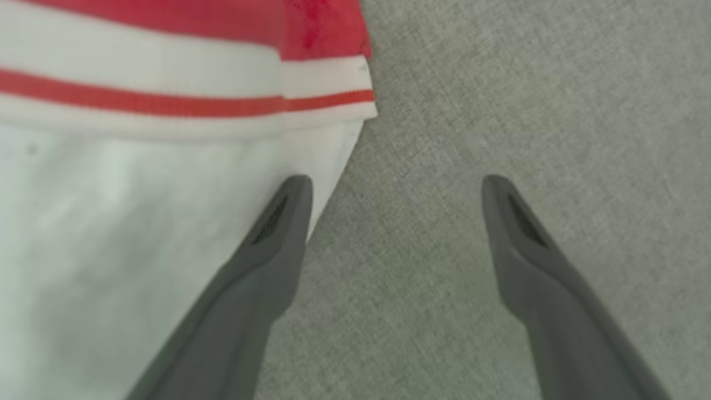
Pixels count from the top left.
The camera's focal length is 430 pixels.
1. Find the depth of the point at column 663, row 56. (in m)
0.150 metres
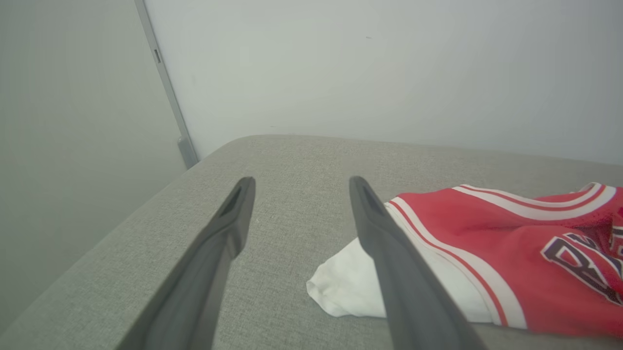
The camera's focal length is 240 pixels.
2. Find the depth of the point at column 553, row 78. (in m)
0.448 metres
